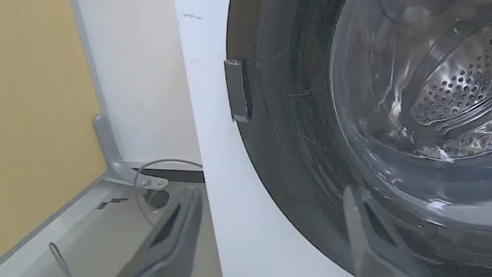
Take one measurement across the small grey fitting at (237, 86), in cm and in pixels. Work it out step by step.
Physical span ≈ 6.1 cm
Edges: (234, 60), (242, 122)
Apparent span = √((242 - 234)² + (122 - 60)²) = 63 px
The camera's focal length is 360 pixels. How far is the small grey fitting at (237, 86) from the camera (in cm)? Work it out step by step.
Depth = focal length · physical span / apparent span = 360 · 6.1 / 63 = 34.9 cm
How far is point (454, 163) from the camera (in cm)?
43.1
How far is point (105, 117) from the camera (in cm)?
104.4
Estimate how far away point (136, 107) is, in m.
1.059
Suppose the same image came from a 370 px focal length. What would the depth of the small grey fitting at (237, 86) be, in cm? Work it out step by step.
Depth = focal length · physical span / apparent span = 370 · 6.1 / 63 = 35.8 cm
